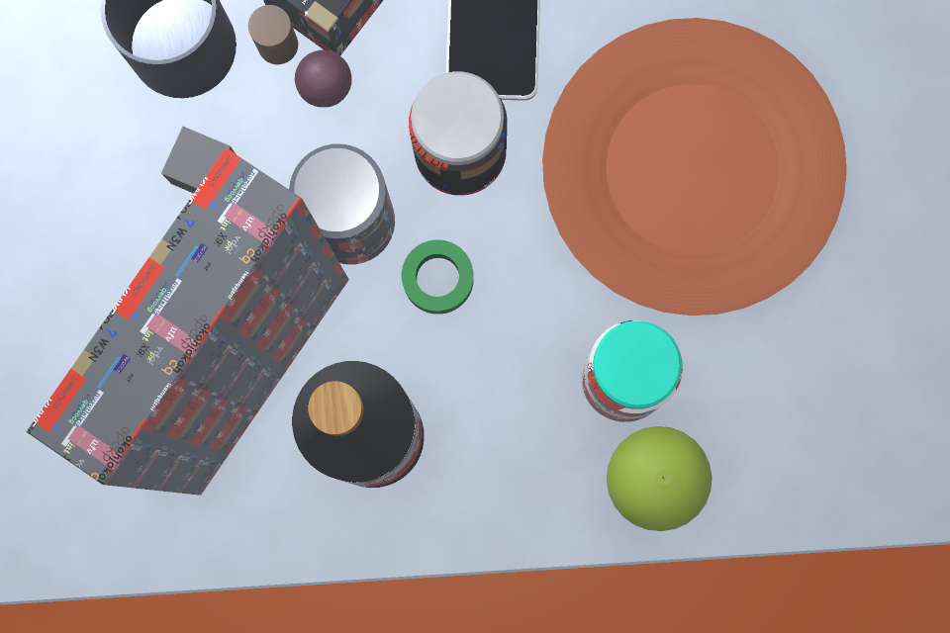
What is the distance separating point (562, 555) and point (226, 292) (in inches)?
15.80

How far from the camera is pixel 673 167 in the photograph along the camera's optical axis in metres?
1.251

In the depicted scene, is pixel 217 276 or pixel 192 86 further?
pixel 192 86

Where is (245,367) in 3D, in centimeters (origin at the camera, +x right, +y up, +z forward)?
(-15.0, -3.3, 108.8)

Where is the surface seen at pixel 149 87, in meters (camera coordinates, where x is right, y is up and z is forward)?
(-0.247, 0.174, 1.264)

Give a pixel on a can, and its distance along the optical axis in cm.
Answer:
(346,201), 113.0 cm

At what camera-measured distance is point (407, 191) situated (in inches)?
49.41

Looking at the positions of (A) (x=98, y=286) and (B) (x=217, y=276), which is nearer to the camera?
(B) (x=217, y=276)

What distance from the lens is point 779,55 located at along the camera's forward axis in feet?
4.101

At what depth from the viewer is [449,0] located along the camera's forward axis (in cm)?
126.6

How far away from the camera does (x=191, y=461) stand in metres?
1.113

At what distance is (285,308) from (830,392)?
0.419m

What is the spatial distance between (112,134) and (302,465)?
0.957 feet

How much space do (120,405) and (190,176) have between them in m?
0.333

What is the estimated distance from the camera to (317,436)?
3.309 feet

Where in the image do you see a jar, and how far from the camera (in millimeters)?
(631, 371), 1117 millimeters

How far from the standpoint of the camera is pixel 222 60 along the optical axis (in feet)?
4.061

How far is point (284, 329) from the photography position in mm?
1131
